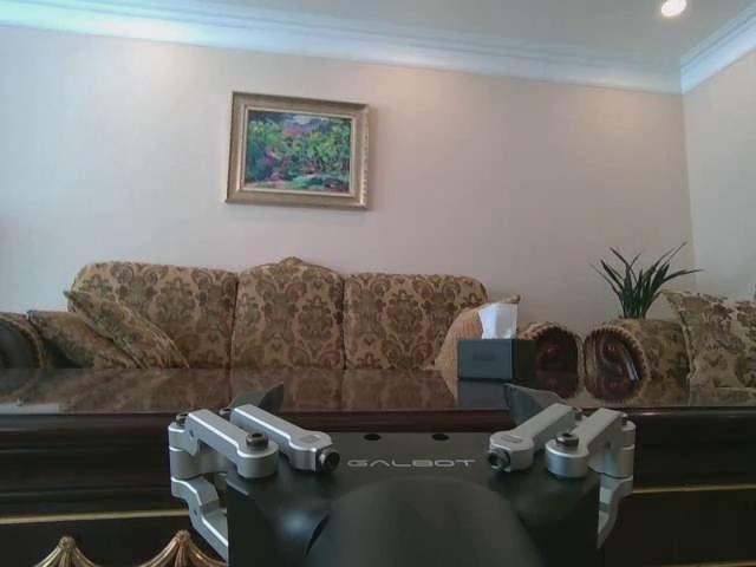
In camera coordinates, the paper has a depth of 923 millimeters.
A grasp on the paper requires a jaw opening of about 70 millimeters.
